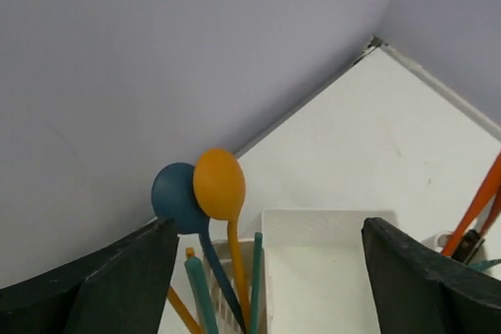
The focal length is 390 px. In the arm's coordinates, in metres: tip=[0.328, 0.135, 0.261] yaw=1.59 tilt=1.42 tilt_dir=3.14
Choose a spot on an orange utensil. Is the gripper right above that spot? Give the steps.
Orange utensil: at (496, 173)
Where the gripper would land: (235, 316)
Gap right in the image: about 0.153 m
Gap up in the image: about 0.069 m
Image right, in the arm's axes = (cos(yaw), sin(yaw)) = (cos(1.59), sin(1.59)) = (-0.019, 1.000)
Image up, in the arm's axes = (-sin(yaw), cos(yaw)) = (-1.000, -0.019)
Move = gap right * image right + gap up * image up = 0.153 * (-0.019, 1.000) + 0.069 * (-1.000, -0.019) = (-0.072, 0.152) m
New position = tip + move = (0.328, 0.135) + (-0.072, 0.152) = (0.256, 0.287) m
Distance to move = sqrt((-0.072)^2 + 0.152^2) = 0.168 m
Lined up (within 0.02 m)? 0.168 >= 0.02, so no
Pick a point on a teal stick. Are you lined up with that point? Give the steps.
Teal stick: at (253, 326)
Where the gripper would land: (235, 316)
Gap right in the image: about 0.009 m
Gap up in the image: about -0.015 m
Image right, in the arm's axes = (cos(yaw), sin(yaw)) = (cos(1.59), sin(1.59)) = (-0.019, 1.000)
Image up, in the arm's axes = (-sin(yaw), cos(yaw)) = (-1.000, -0.019)
Move = gap right * image right + gap up * image up = 0.009 * (-0.019, 1.000) + (-0.015) * (-1.000, -0.019) = (0.015, 0.009) m
New position = tip + move = (0.328, 0.135) + (0.015, 0.009) = (0.343, 0.144) m
Distance to move = sqrt(0.015^2 + 0.009^2) = 0.017 m
Lined up (within 0.02 m)? 0.017 < 0.02, so yes
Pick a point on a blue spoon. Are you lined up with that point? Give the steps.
Blue spoon: at (173, 198)
Where the gripper would land: (235, 316)
Gap right in the image: about -0.045 m
Gap up in the image: about 0.043 m
Image right, in the arm's axes = (cos(yaw), sin(yaw)) = (cos(1.59), sin(1.59)) = (-0.019, 1.000)
Image up, in the arm's axes = (-sin(yaw), cos(yaw)) = (-1.000, -0.019)
Move = gap right * image right + gap up * image up = -0.045 * (-0.019, 1.000) + 0.043 * (-1.000, -0.019) = (-0.042, -0.046) m
New position = tip + move = (0.328, 0.135) + (-0.042, -0.046) = (0.286, 0.089) m
Distance to move = sqrt((-0.042)^2 + (-0.046)^2) = 0.062 m
Lined up (within 0.02 m)? 0.062 >= 0.02, so no
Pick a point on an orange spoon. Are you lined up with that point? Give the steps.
Orange spoon: at (217, 178)
Where the gripper would land: (235, 316)
Gap right in the image: about -0.022 m
Gap up in the image: about 0.055 m
Image right, in the arm's axes = (cos(yaw), sin(yaw)) = (cos(1.59), sin(1.59)) = (-0.019, 1.000)
Image up, in the arm's axes = (-sin(yaw), cos(yaw)) = (-1.000, -0.019)
Move = gap right * image right + gap up * image up = -0.022 * (-0.019, 1.000) + 0.055 * (-1.000, -0.019) = (-0.055, -0.023) m
New position = tip + move = (0.328, 0.135) + (-0.055, -0.023) = (0.273, 0.112) m
Distance to move = sqrt((-0.055)^2 + (-0.023)^2) = 0.060 m
Lined up (within 0.02 m)? 0.060 >= 0.02, so no
